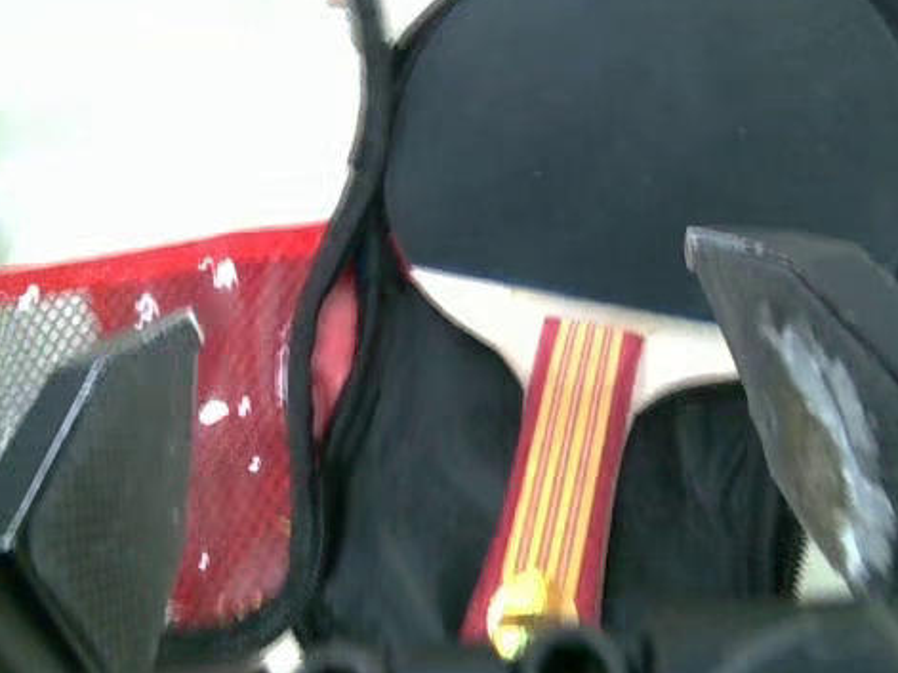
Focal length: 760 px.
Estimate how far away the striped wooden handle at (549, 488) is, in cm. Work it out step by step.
Real size ~ 2.5 cm
Edge pixels: (512, 478), (611, 505)
Size in the image = sqrt((611 - 512)**2 + (505 - 478)**2) = 103 px
Distance from the camera = focal length * real size / size in the image = 760 * 2.5 / 103 = 18.4 cm
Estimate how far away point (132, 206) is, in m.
0.258
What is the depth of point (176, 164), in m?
0.264
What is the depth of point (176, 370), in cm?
9.8
